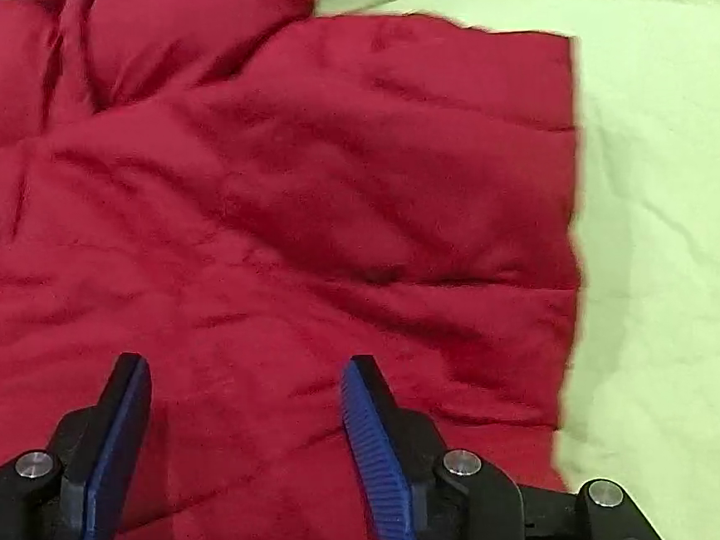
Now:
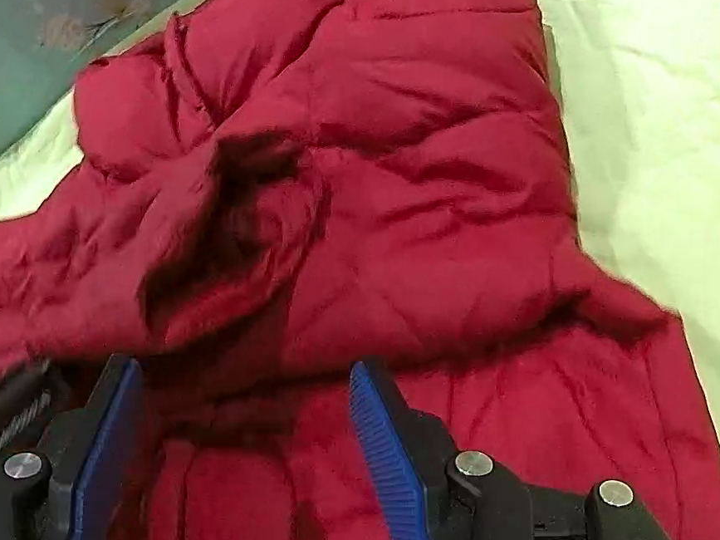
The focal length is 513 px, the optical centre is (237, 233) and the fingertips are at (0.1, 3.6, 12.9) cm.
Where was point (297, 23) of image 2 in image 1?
[243, 29]
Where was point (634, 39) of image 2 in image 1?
[662, 199]
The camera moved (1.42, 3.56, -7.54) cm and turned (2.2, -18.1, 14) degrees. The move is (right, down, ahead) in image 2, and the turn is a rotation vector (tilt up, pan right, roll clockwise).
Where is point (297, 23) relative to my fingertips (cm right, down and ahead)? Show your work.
In image 1: (243, 29)
Lens distortion: too large to triangulate
Depth by eye ≈ 29.9 cm
Right of the camera ≈ 3.7 cm
Down from the camera ≈ -13.1 cm
Offset = (right, down, depth) - fingertips = (3.7, -13.1, 29.9) - (0.1, 3.6, 12.9) = (3.6, -16.7, 17.0) cm
Between the fingers? no
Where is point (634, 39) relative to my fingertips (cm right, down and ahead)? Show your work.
In image 1: (662, 199)
Lens distortion: large, but it mostly cancels out here
With the camera's turn undone = (662, 199) rotated by (-2.2, 18.1, -14) degrees = (1009, 38)
Disparity in x = 1009 - 634 = 375 px
Pixels from centre = 1009 - 237 = 772 px
Depth = (focal length × move right - pixels from centre × move ahead) / disparity = (513 × 1.42 - 772 × (-7.54)) / 375 = (728.46 - (-5820.88)) / 375 = 6549.34 / 375 = 17.5 cm
Right of the camera ≈ 18.7 cm
Down from the camera ≈ -9.2 cm
Offset = (right, down, depth) - fingertips = (18.7, -9.2, 17.5) - (0.1, 3.6, 12.9) = (18.6, -12.8, 4.6) cm
Between the fingers? no
